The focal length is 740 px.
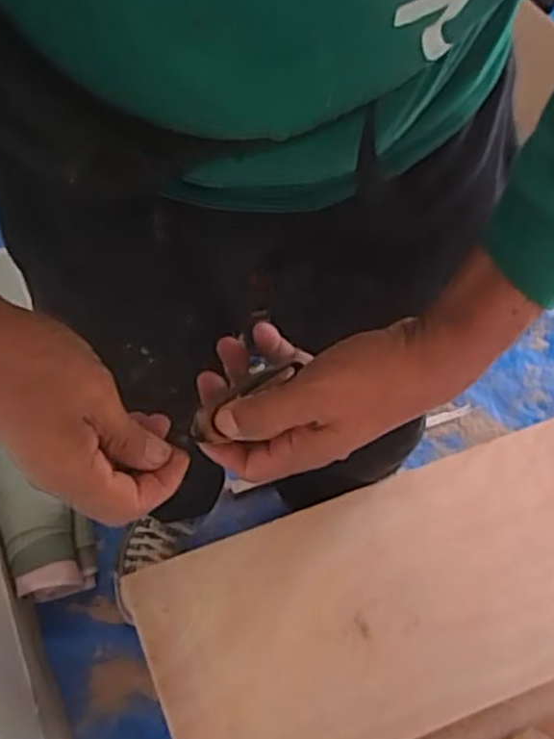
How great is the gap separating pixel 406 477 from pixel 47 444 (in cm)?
58.5

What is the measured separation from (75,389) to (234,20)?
0.622 ft

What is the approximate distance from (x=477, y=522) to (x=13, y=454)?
623 mm

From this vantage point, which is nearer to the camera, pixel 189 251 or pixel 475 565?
pixel 189 251

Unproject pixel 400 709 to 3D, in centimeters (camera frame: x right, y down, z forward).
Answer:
(13.2, 36.3, 75.2)

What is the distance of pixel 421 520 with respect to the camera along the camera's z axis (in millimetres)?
852

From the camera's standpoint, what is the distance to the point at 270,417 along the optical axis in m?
0.417

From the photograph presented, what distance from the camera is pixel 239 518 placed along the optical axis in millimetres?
1152

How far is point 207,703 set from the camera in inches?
28.84

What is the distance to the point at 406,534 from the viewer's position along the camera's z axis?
841 mm

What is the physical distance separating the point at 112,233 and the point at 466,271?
27.2 centimetres

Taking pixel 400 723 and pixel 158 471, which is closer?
pixel 158 471

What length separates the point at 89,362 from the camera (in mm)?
399

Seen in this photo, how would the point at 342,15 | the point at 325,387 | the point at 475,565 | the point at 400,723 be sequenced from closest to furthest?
the point at 342,15, the point at 325,387, the point at 400,723, the point at 475,565

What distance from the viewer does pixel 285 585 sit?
0.808 m

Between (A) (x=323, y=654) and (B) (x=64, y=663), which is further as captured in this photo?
(B) (x=64, y=663)

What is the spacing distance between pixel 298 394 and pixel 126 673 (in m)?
0.820

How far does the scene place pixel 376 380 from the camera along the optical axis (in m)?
0.405

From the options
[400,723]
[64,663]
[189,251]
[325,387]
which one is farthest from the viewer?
[64,663]

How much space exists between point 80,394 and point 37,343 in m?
0.034

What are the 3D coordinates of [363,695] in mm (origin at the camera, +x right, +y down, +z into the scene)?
(92, 348, 753)

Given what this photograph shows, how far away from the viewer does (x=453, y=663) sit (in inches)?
30.66

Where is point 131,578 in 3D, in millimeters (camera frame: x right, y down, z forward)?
(-166, 239, 809)
